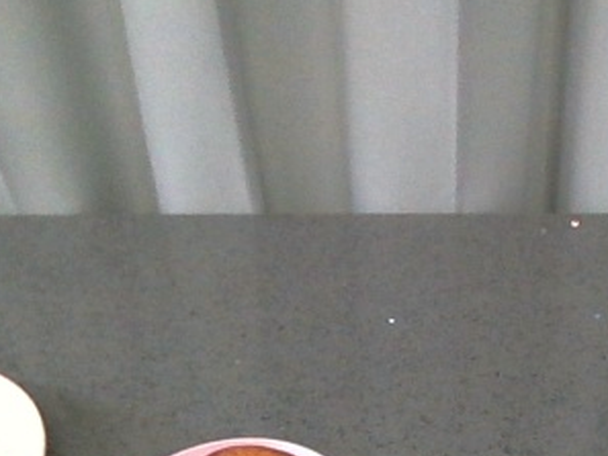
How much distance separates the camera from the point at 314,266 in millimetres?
657

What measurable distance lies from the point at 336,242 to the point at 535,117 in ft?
0.644

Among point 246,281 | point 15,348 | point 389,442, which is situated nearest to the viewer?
point 389,442

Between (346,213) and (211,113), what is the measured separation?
0.478 ft

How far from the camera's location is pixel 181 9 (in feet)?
2.179

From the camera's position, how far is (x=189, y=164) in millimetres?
735

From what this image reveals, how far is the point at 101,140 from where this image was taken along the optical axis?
2.510 feet

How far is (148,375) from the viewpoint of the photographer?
53.7cm

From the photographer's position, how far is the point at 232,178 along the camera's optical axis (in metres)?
0.735

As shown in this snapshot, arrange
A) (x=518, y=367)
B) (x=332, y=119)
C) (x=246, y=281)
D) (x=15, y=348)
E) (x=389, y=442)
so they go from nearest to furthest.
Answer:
(x=389, y=442) → (x=518, y=367) → (x=15, y=348) → (x=246, y=281) → (x=332, y=119)

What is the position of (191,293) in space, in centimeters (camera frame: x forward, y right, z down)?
(63.1, -8.4, 5.1)

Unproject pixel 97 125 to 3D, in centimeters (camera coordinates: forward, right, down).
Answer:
(75.9, -17.9, -8.8)

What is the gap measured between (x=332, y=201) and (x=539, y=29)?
0.232 m

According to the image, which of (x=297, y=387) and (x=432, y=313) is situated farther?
(x=432, y=313)

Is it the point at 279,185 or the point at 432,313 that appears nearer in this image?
the point at 432,313

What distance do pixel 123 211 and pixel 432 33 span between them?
330mm

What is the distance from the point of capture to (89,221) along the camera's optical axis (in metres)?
0.763

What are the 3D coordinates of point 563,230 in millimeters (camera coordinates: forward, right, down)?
(691, 225, 1)

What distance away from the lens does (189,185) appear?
2.444 ft

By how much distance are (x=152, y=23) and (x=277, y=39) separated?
0.320 ft

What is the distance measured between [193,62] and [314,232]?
0.551ft

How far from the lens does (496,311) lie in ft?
1.889

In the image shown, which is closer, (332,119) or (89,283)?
(89,283)
